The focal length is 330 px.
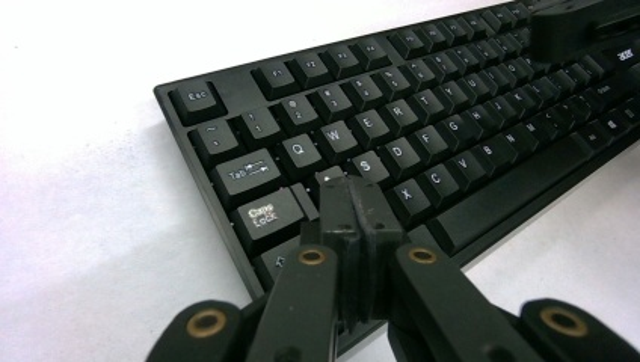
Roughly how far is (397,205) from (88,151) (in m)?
0.133

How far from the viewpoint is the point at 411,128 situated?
0.525 ft

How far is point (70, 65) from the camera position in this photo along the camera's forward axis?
0.155 metres

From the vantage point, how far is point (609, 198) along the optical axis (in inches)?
7.67

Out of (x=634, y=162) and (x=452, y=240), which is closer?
(x=452, y=240)

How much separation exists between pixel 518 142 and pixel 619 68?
0.143m

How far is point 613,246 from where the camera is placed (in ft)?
0.581

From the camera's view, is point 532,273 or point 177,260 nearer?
point 177,260

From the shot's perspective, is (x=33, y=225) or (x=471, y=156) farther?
(x=471, y=156)

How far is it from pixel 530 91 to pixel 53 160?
246 mm

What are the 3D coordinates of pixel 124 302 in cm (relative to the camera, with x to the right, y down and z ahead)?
(-6.9, 4.3, 11.5)

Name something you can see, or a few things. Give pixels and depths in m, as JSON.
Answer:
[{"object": "keys", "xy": [455, 122], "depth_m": 0.165}]

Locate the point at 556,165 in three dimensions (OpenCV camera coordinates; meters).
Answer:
(0.124, -0.009, 0.171)

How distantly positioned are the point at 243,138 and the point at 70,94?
85 mm

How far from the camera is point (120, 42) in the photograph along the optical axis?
16.8 centimetres

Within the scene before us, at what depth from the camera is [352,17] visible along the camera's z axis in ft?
0.730

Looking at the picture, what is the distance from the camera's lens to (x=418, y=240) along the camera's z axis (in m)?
0.132

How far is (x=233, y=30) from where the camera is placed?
191 mm
